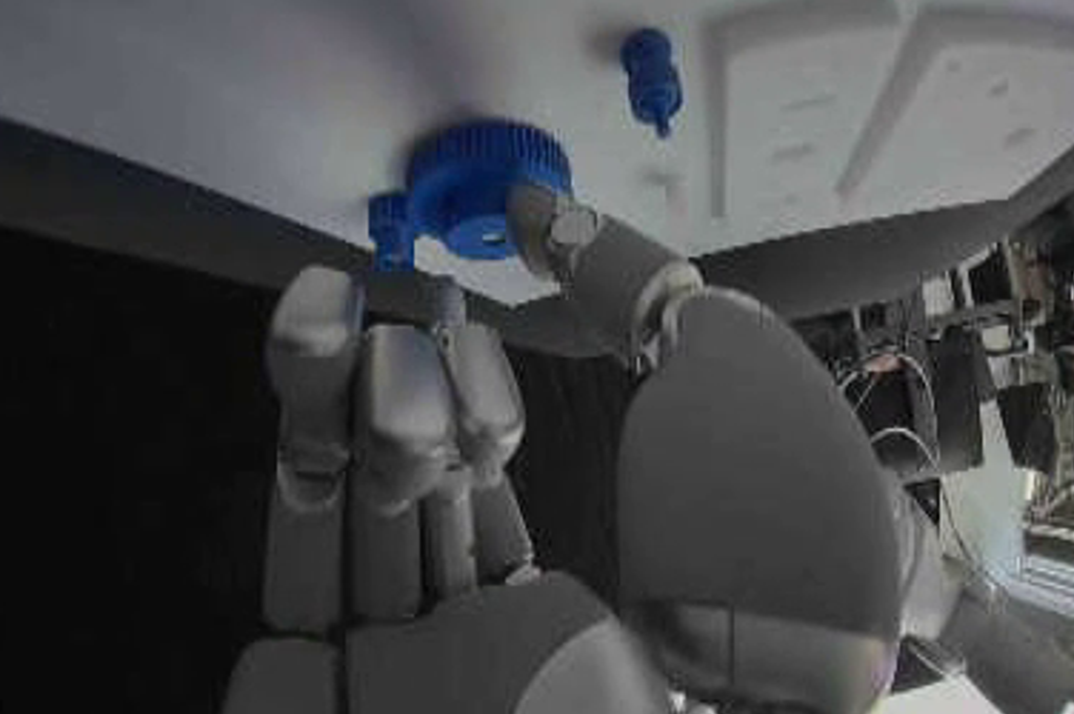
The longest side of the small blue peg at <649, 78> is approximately 2.4cm.
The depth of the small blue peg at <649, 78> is 8.3cm.
